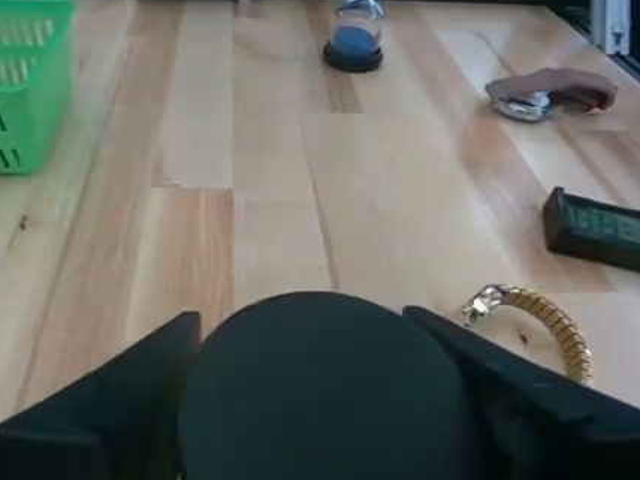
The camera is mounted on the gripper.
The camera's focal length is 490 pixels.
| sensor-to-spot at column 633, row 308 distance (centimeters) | 23.5 |
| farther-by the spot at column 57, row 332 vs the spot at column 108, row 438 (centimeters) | 12.7 |
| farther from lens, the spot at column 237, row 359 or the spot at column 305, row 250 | spot at column 305, row 250 |
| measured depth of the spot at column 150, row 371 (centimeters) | 7.1 |
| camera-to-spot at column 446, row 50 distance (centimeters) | 41.6 |
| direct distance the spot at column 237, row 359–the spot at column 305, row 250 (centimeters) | 15.8 |
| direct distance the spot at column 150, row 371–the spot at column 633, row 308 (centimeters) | 23.3 |
